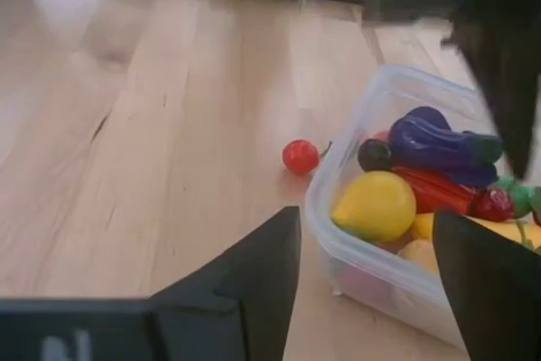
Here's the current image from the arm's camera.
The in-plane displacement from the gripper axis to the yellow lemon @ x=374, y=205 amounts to 0.6 inches right and 1.6 inches down.
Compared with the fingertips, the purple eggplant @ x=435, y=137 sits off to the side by 2.3 inches right.
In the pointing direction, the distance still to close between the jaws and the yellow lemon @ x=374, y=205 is 3.9 inches.
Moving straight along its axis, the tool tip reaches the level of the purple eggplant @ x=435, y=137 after 5.5 inches.
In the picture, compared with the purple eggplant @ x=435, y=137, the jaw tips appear lower.
